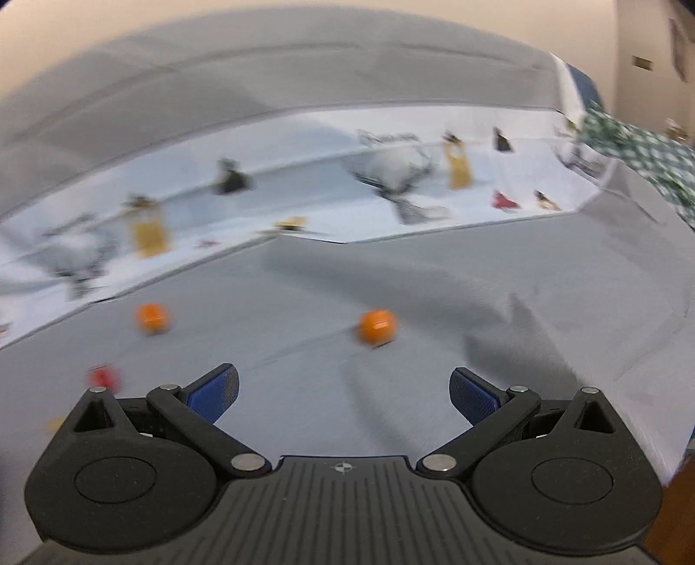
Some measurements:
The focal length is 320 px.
(1) 0.6 metres — is point [271, 261] closer than that to the camera? Return JSON.
Solution: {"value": true}
(2) I'm trying to figure out if point [72, 373] or point [612, 257] is closer to the camera. Which? Return JSON.
Solution: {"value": "point [72, 373]"}
(3) Calculate the distance from point [612, 257] to point [226, 49]. Measure in m. Return JSON.
Solution: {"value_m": 0.789}
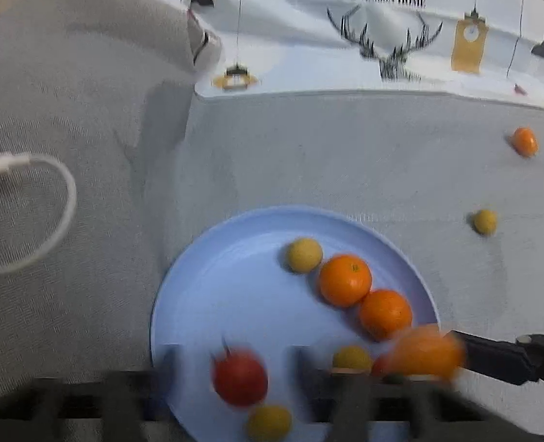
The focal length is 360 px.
(4) 0.1 metres — is point [338, 428] closer than that to the camera? Return JSON.
Solution: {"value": true}
(5) I'm trying to figure out if point [471, 70] or point [348, 147] is closer to the camera. Which? Return JSON.
Solution: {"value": "point [348, 147]"}
(6) Calculate the distance from point [348, 147] to point [352, 251]. Measure in m. Return JSON.
Solution: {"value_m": 0.147}
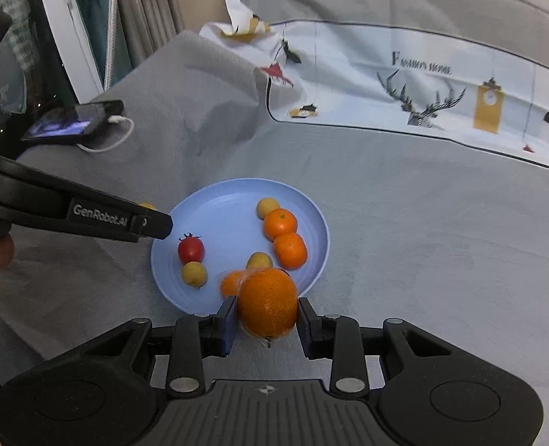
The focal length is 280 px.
(7) 0.1 metres — is point [345, 266] closer than that to the camera? Return JSON.
Solution: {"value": false}
(8) I'm trying to figure out if point [442, 227] or point [260, 70] is closer to the camera. Which? Return JSON.
Solution: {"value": "point [442, 227]"}
(9) Calculate the distance from point [244, 108] to point [442, 227]. Measure in m. Return JSON.
Solution: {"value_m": 0.338}
